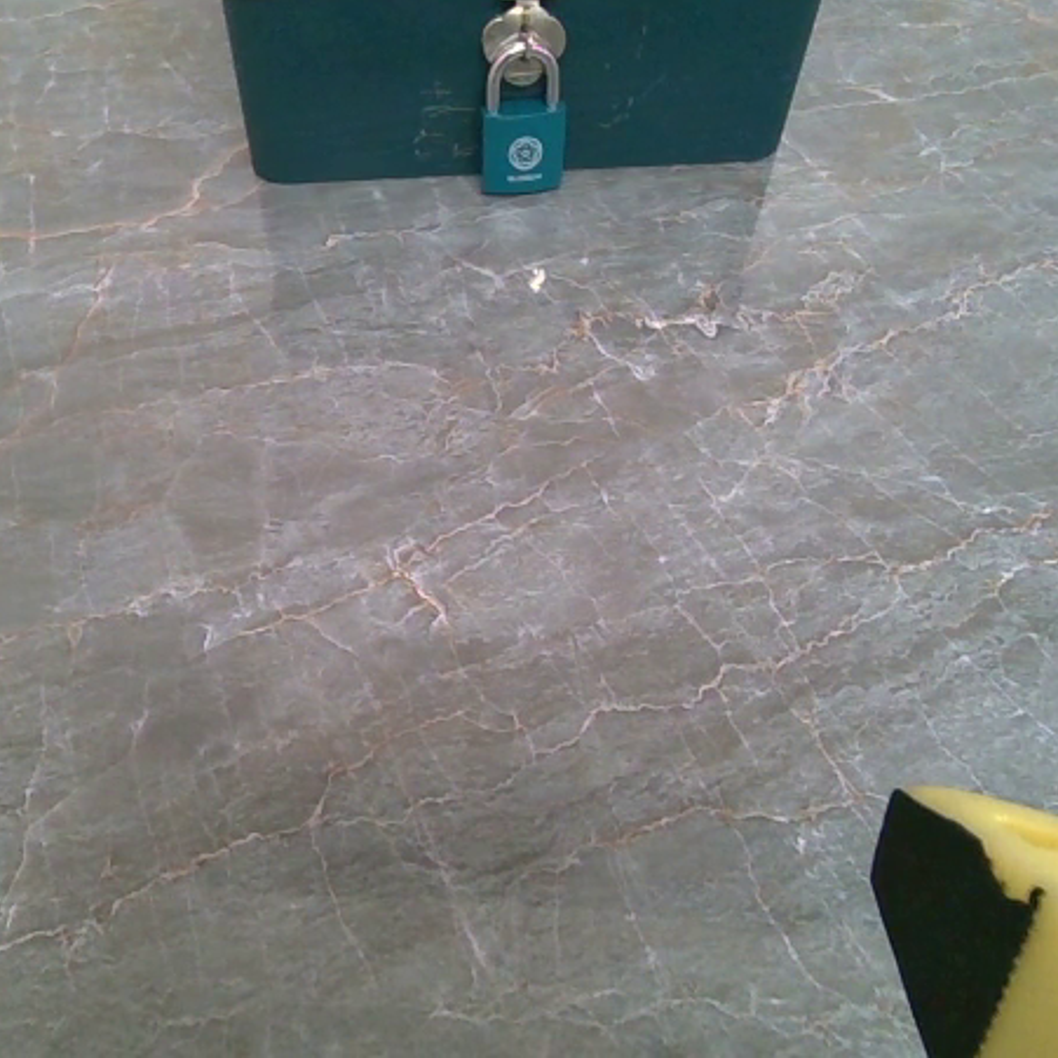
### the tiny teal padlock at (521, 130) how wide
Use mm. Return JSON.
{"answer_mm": 23}

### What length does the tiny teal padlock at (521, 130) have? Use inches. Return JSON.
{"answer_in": 1.8}

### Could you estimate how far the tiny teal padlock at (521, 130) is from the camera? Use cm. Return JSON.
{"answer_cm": 26.8}

